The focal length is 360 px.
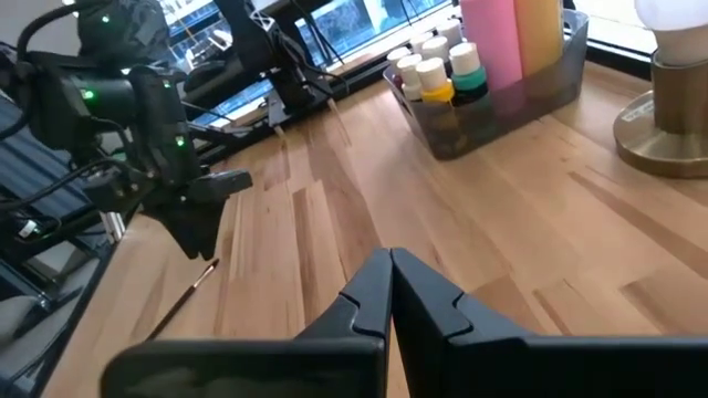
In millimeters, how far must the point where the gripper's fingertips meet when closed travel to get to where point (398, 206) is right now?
273

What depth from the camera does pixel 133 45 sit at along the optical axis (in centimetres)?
33.1

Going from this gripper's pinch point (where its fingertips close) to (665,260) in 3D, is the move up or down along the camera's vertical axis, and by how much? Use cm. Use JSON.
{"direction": "down", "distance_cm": 2.2}

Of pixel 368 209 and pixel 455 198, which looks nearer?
pixel 455 198

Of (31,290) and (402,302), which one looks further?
(31,290)

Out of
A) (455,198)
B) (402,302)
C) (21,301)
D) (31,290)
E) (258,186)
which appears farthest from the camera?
(31,290)

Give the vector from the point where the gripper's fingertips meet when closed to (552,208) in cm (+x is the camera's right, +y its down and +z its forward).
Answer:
(15.1, -1.0, 19.2)

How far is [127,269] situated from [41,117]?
283 millimetres

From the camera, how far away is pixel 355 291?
0.246 ft

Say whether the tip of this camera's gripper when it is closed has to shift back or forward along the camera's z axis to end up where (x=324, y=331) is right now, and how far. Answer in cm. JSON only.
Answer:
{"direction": "back", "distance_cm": 5.0}

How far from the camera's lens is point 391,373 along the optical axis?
0.25 metres

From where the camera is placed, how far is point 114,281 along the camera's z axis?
1.643 feet

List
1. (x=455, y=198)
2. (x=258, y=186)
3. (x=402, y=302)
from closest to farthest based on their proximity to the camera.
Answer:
(x=402, y=302) < (x=455, y=198) < (x=258, y=186)

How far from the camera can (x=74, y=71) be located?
29.7 centimetres

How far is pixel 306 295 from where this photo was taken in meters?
0.34

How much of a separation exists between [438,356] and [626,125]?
0.34 metres

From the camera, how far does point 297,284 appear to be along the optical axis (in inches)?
13.98

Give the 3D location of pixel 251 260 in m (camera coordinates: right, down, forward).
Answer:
(-0.126, 0.071, 0.412)

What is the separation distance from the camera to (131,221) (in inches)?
24.76

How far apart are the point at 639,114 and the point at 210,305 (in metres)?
0.45

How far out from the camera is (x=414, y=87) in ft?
1.26

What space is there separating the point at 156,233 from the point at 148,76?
292mm

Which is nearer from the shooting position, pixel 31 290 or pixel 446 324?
pixel 446 324

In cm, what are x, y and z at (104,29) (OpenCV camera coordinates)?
(-23.8, -15.7, 32.8)

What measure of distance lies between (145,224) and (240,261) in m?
0.29

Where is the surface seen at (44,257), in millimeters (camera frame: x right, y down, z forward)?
(-2232, 413, 2502)

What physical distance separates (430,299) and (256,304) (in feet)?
1.05
